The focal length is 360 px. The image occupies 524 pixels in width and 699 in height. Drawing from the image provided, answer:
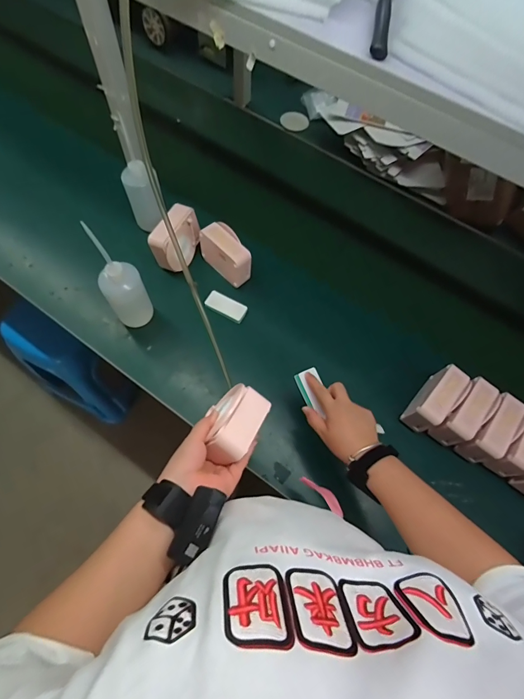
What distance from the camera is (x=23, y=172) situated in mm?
969

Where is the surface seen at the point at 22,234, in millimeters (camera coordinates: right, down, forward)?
(-576, -276, 876)

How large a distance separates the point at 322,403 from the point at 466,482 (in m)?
0.341

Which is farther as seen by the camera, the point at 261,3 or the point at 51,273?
the point at 51,273

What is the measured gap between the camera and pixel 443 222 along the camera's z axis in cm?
99.7

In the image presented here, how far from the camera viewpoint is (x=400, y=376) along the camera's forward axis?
0.779 metres

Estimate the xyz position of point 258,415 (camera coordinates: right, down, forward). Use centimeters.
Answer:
(-0.4, 8.9, 49.5)

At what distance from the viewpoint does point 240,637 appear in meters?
0.204

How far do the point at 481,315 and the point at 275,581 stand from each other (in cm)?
105.3

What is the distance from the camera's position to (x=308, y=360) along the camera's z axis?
81.2 centimetres

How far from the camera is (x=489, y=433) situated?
0.643 m

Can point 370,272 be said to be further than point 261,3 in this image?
Yes

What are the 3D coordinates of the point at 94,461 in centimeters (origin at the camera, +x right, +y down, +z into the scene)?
(-63.5, 42.4, 137.6)

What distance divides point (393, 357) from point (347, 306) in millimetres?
160

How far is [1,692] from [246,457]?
0.946 feet

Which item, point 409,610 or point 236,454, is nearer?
point 409,610

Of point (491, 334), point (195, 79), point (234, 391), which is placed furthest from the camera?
point (195, 79)

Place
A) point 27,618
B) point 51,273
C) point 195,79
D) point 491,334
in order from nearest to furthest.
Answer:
point 27,618 < point 51,273 < point 491,334 < point 195,79

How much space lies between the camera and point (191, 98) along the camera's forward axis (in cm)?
142.9

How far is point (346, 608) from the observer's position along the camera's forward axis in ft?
0.792

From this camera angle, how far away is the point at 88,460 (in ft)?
4.499

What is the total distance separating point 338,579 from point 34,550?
1.376 m

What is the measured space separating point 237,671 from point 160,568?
20.0 centimetres
